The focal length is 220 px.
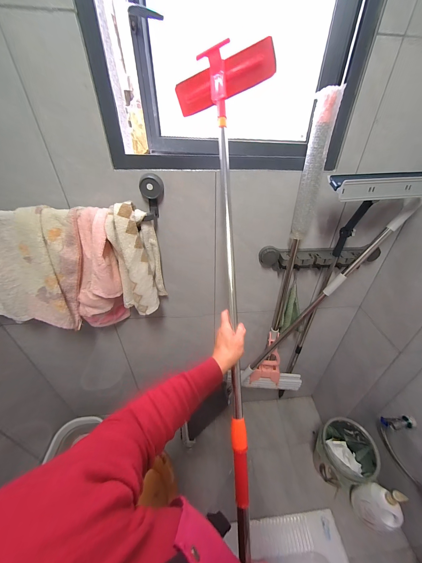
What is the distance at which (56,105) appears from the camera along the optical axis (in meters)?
0.502

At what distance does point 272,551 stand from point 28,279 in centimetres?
158.1

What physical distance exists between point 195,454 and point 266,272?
1.118m

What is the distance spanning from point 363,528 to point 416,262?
4.455 feet

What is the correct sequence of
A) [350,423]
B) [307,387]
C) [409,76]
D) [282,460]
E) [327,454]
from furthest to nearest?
1. [307,387]
2. [282,460]
3. [350,423]
4. [327,454]
5. [409,76]

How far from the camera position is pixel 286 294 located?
83.2cm

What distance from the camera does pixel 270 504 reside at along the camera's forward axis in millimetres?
1104

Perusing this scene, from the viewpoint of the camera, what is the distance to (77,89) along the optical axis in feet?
1.573

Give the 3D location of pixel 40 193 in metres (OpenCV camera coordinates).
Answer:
(-0.582, -0.307, 0.770)

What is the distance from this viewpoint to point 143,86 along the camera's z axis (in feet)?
2.161

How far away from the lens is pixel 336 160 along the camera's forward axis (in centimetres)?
58.2

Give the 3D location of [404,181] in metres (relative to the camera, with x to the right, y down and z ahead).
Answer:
(0.475, -0.246, 0.495)

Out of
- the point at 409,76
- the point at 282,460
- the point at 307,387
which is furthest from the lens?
the point at 307,387

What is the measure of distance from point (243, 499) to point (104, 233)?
2.221ft

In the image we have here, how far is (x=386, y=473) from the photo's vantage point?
109.5 centimetres

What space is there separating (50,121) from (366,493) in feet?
5.922

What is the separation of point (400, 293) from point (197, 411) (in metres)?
1.169

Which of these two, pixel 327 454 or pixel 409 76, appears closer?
pixel 409 76

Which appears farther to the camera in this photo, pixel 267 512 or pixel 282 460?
pixel 282 460

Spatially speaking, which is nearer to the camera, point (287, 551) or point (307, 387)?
point (287, 551)

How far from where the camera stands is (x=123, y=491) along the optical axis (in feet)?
0.658

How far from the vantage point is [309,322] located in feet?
3.082

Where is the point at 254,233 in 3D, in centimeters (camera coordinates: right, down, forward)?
(14.7, -16.3, 70.7)
